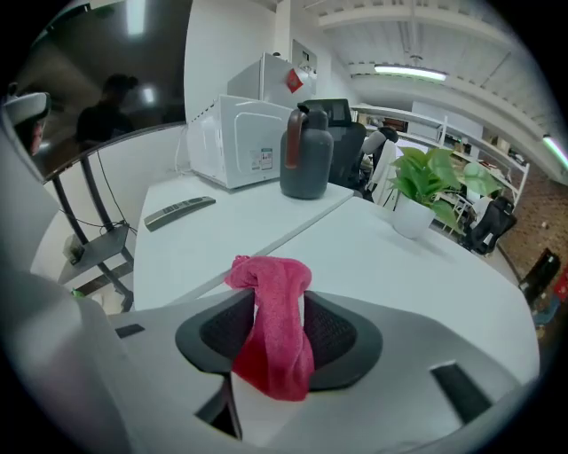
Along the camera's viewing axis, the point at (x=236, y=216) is 271 millimetres out.
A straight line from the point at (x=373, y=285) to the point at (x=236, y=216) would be 269 millimetres long.
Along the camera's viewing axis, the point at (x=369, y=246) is 221 millimetres out.
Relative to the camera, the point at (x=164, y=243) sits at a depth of 191 millimetres.
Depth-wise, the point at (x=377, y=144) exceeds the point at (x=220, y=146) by 675 millimetres.
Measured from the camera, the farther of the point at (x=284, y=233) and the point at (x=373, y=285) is the point at (x=284, y=233).
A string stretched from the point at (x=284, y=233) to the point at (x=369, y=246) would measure 162 millimetres.
